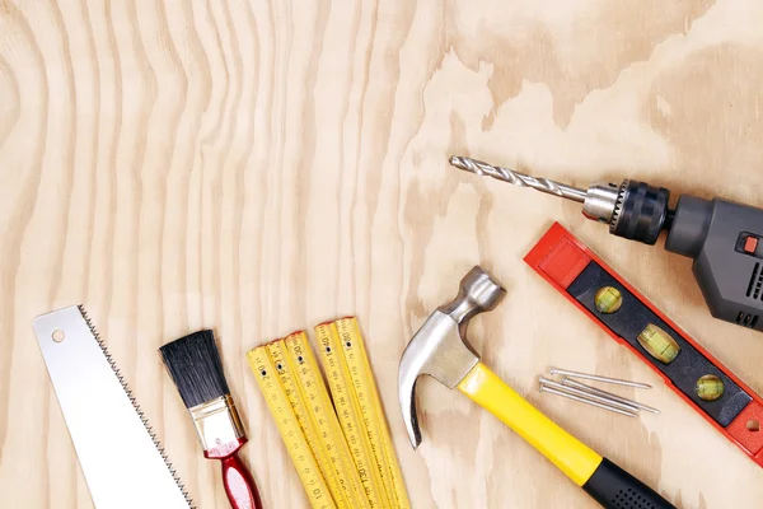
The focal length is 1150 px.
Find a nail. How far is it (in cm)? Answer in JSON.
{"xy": [607, 395], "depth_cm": 84.3}
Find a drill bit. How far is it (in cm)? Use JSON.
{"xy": [518, 178], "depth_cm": 82.0}
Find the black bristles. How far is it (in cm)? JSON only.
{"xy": [196, 368], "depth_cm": 85.6}
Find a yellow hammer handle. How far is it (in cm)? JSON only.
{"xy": [530, 424], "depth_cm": 82.1}
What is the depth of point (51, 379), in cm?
86.7
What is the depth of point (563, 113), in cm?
85.6
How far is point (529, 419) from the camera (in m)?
0.822
